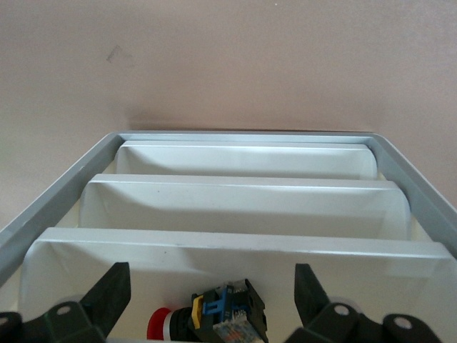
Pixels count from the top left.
**in gripper frame, up/down to the red-capped push-button at pixel (214, 318), in centimetres?**
Down by 3.1 cm.

**How far ahead, along the approach direction, is the red-capped push-button at pixel (214, 318) from the gripper fingers, in centimetres?**
1.0 cm.

